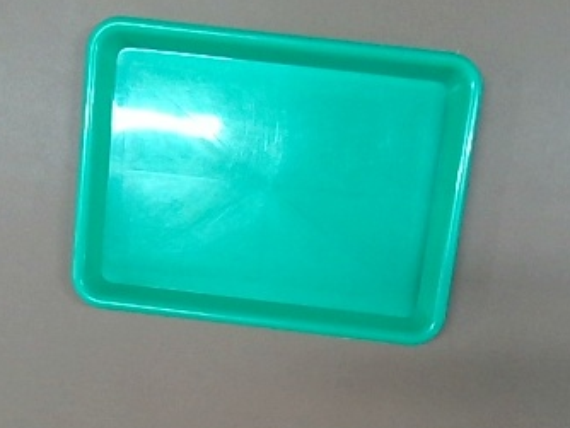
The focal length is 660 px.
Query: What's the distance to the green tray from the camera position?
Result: 60.0 centimeters
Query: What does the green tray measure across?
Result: 33.4 centimeters
